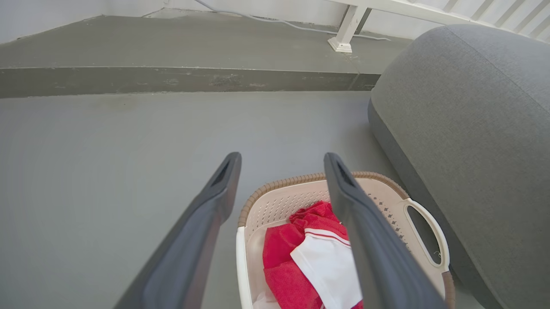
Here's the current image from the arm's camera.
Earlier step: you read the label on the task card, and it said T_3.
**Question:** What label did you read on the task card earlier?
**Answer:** T_3

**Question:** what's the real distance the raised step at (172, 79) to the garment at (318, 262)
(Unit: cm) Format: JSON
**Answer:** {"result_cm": 50.3}

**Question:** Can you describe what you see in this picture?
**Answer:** I see my two gripper fingers over a basket holding red and white fabric, on a grey floor beside a grey padded piece of furniture.

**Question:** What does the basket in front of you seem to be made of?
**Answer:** It seems to be made of plastic.

